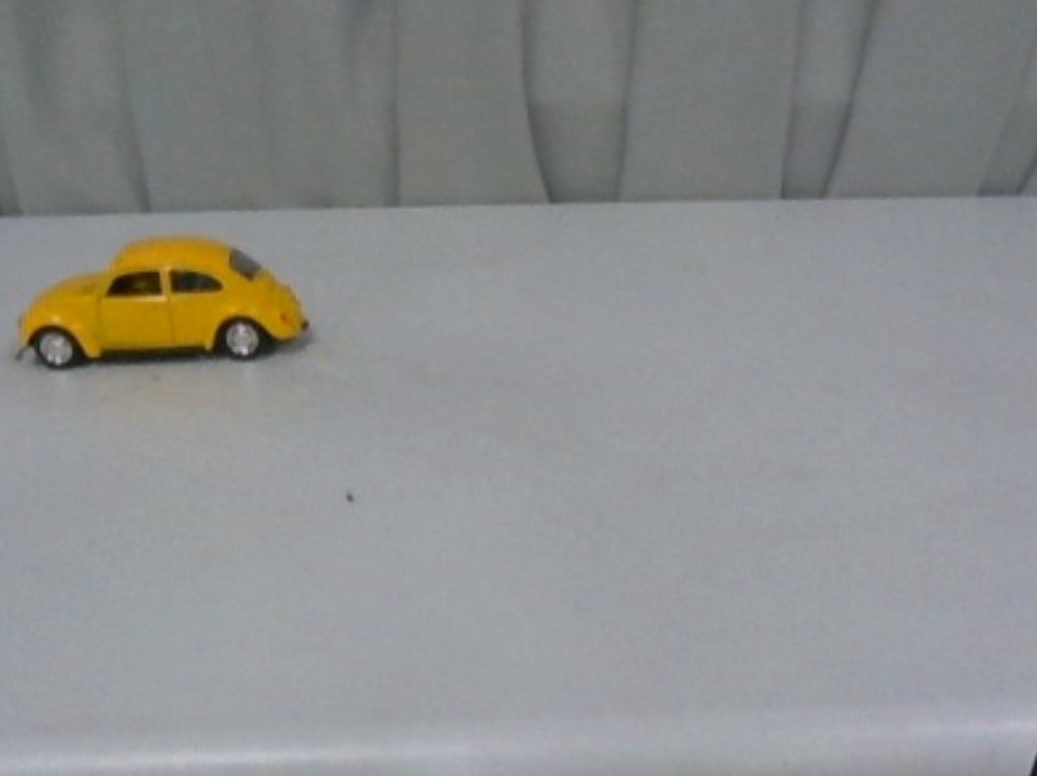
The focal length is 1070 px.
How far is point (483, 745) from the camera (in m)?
0.253
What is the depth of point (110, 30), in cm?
56.3
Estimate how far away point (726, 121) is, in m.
0.586
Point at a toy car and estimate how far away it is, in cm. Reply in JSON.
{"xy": [179, 292], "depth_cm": 45.4}
